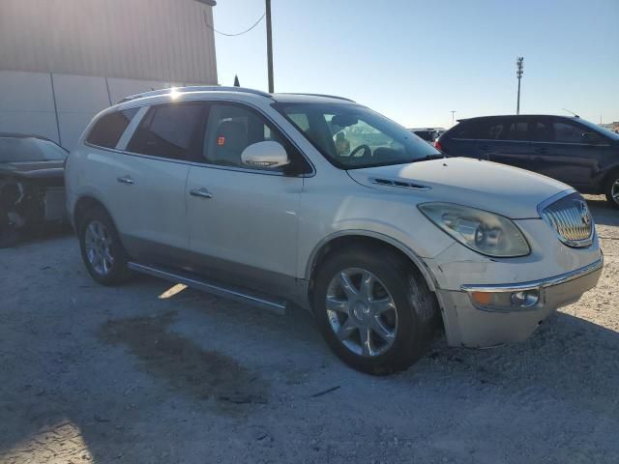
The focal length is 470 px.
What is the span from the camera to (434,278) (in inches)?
101

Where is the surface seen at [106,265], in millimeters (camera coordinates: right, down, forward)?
(-2020, 333, 4703)

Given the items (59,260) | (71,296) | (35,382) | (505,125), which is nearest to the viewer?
(35,382)

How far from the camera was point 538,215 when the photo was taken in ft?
8.53

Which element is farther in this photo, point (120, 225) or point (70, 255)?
point (70, 255)

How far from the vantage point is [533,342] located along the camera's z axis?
3.30 meters

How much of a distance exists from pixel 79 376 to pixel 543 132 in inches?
344

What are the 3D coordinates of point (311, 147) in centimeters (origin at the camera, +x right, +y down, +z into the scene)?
(2, -57, 316)

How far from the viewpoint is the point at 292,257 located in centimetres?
315

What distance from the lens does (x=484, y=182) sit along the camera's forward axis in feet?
9.30

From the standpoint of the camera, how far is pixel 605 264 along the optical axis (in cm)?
499

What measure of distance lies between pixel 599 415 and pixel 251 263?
2.26 m

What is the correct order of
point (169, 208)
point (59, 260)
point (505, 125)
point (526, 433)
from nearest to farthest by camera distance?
point (526, 433)
point (169, 208)
point (59, 260)
point (505, 125)

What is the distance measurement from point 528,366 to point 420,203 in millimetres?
1339

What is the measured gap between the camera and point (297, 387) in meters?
2.86

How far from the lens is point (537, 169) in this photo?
8836mm

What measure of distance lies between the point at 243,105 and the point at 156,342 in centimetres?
188

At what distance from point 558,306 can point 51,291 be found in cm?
444

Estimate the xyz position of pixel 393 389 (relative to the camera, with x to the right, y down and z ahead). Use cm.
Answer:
(50, 94, 281)

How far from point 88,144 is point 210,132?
1.84m

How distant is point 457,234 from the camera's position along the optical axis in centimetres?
254

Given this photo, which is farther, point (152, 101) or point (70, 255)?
point (70, 255)

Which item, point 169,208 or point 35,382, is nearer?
point 35,382
